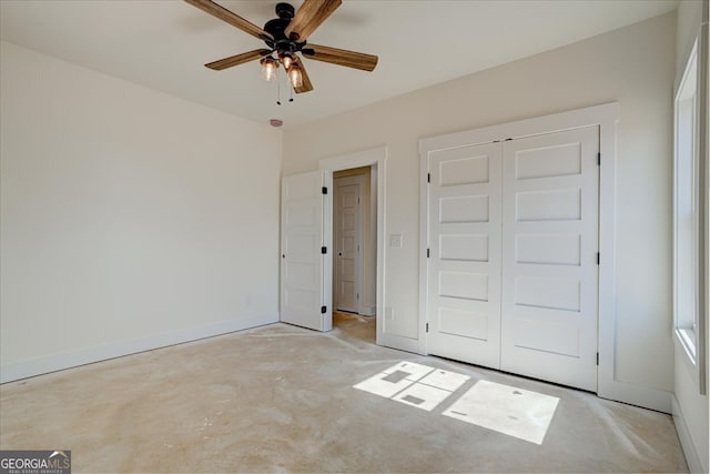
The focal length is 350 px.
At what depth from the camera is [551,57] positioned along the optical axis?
9.32ft

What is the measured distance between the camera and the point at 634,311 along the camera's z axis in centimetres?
248

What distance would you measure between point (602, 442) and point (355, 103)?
144 inches

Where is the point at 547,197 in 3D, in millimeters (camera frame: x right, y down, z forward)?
(1581, -328, 2842)

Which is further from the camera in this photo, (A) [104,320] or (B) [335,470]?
(A) [104,320]

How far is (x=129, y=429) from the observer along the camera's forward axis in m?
2.12

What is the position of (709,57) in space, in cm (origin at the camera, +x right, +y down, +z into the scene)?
(151, -77, 148)

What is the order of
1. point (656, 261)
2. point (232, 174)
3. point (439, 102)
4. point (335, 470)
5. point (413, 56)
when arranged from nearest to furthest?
point (335, 470) < point (656, 261) < point (413, 56) < point (439, 102) < point (232, 174)

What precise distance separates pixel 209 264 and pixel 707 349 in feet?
14.0

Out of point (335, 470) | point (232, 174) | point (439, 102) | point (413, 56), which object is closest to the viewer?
point (335, 470)

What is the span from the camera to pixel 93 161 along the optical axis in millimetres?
3303

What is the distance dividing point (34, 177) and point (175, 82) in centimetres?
151

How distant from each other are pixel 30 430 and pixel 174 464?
1072 millimetres

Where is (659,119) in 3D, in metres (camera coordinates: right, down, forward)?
(2.12, -0.82, 2.41)

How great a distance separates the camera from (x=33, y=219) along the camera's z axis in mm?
2957

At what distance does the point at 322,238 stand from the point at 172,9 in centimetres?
275

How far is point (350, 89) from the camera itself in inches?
142

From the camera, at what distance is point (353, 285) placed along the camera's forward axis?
5688 millimetres

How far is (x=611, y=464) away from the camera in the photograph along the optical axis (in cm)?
181

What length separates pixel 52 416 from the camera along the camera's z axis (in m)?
2.25

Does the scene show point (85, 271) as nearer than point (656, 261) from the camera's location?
No

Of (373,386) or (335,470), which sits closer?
(335,470)

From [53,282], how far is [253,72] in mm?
2599
